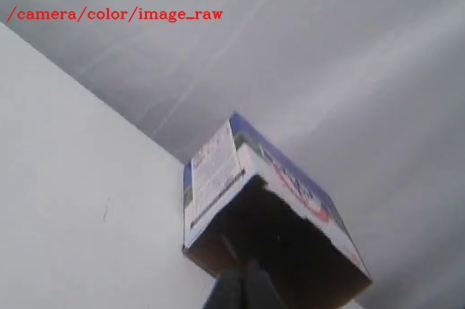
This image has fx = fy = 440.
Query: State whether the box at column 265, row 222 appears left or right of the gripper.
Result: My answer: right.
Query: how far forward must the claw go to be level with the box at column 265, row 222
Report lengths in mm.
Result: 391mm from the fingertips.
